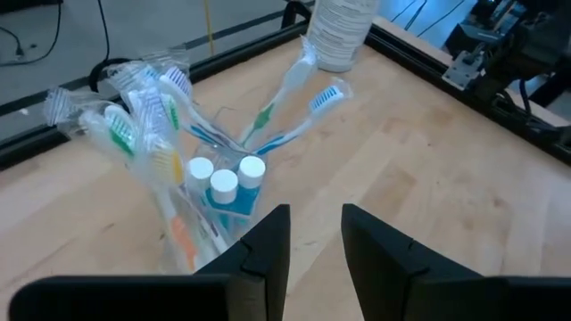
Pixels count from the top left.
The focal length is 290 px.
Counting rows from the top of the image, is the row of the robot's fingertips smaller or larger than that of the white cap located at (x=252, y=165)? larger
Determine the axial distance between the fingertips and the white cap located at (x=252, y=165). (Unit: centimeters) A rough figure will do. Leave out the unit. 14
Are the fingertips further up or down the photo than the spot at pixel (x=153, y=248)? up
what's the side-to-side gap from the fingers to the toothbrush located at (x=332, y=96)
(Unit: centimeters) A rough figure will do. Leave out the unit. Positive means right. +2
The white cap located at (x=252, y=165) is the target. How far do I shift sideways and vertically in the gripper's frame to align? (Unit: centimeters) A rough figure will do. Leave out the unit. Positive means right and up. (-4, -3)
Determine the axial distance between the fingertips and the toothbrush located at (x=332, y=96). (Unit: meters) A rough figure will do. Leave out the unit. 0.13
